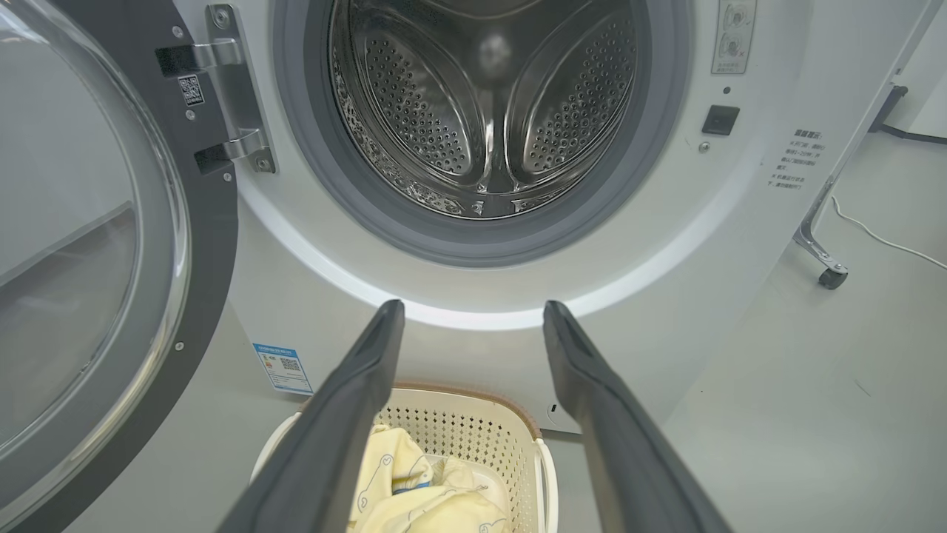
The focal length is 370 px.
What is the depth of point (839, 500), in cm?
47.7
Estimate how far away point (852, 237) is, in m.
1.107
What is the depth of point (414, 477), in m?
0.410
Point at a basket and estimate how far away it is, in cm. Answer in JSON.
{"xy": [471, 428], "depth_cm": 47.1}
